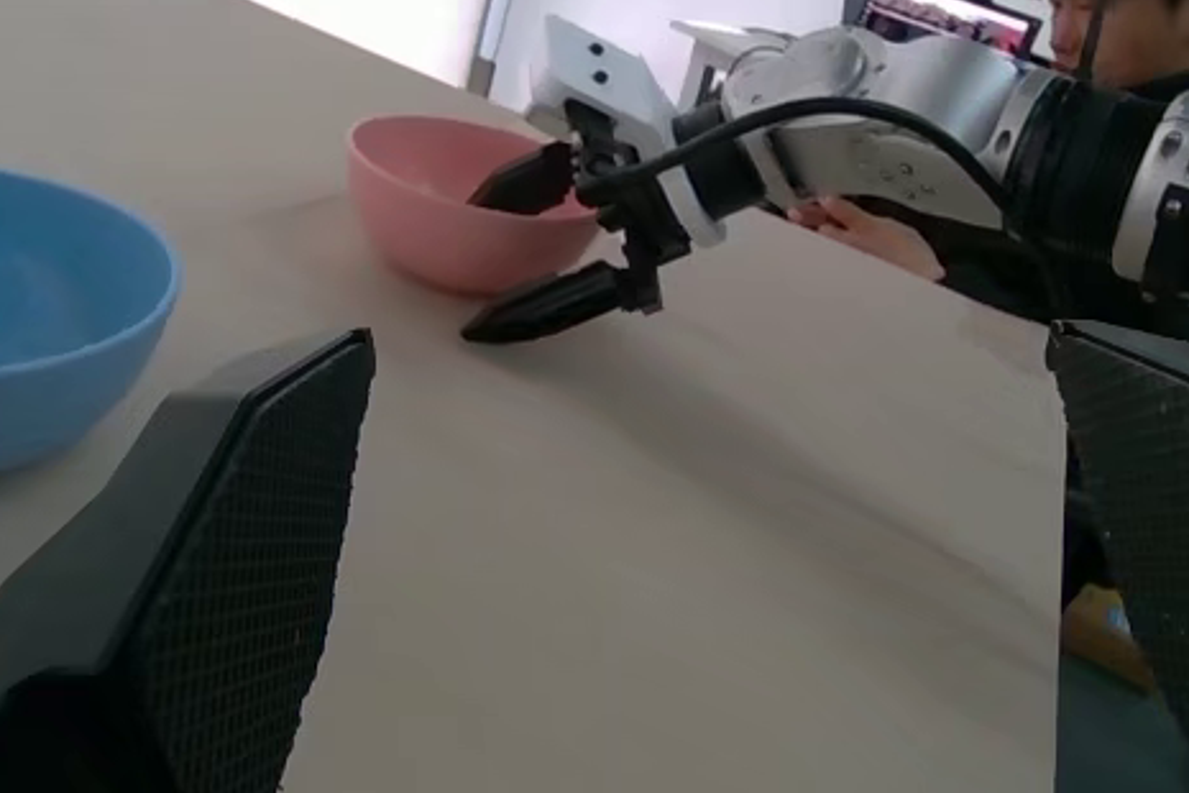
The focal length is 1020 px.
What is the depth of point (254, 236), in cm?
46.8
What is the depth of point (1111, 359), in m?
0.090
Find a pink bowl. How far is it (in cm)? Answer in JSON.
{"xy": [443, 251], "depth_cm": 44.7}
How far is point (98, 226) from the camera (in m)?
0.345
